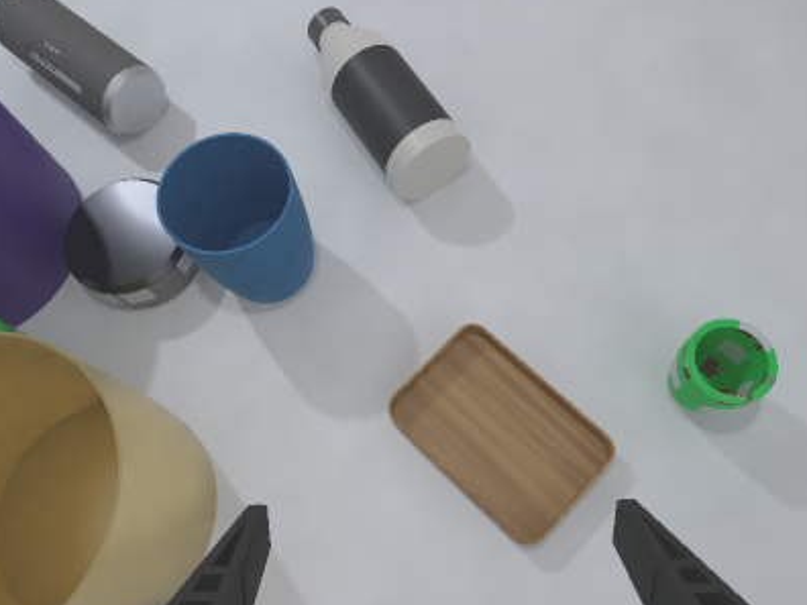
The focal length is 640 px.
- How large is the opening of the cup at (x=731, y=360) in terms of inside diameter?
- 3.8 cm
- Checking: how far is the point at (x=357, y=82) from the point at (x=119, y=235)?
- 18.5 cm
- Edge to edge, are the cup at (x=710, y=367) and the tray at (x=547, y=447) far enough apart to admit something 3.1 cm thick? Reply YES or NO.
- YES
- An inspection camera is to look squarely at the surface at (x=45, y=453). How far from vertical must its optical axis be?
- 0°
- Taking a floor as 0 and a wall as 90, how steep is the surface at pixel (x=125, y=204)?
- 0°
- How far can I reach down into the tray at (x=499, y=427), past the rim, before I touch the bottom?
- 1.6 cm
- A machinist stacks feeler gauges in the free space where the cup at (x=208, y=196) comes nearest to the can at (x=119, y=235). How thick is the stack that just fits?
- 1.0 cm
